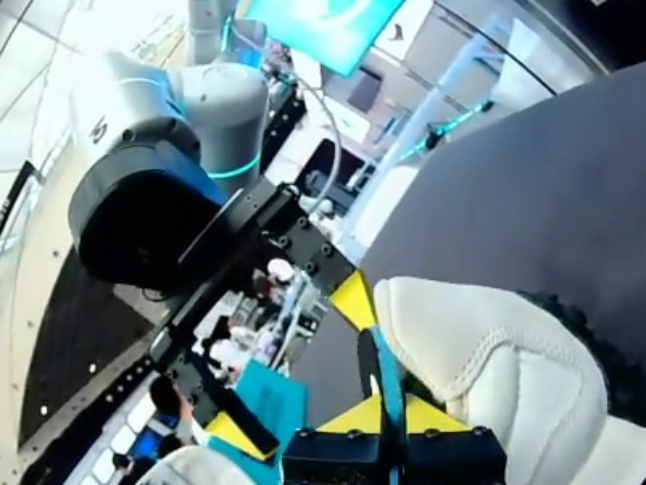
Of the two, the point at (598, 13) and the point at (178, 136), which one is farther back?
the point at (598, 13)
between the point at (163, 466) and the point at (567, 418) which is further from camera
the point at (163, 466)
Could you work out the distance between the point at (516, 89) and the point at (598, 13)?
28.6 inches
